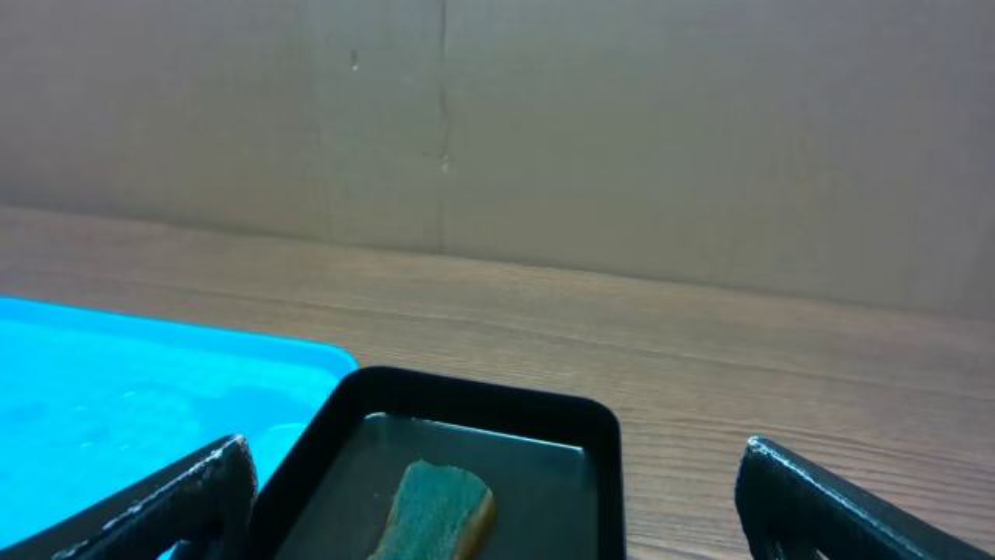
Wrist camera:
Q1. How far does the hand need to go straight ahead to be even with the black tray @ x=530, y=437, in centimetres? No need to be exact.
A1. Something like 20 centimetres.

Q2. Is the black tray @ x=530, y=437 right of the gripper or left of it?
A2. From what I can see, right.

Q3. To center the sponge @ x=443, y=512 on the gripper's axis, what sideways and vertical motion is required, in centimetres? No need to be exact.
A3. To center the sponge @ x=443, y=512 on the tool axis, the gripper moves 3 centimetres to the left and 15 centimetres down.

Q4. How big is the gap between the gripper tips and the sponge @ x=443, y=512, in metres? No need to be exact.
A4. About 0.19 metres from the sponge @ x=443, y=512.

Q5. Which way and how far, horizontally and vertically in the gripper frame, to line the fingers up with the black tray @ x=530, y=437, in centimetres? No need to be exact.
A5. It's 2 centimetres to the right and 18 centimetres down.

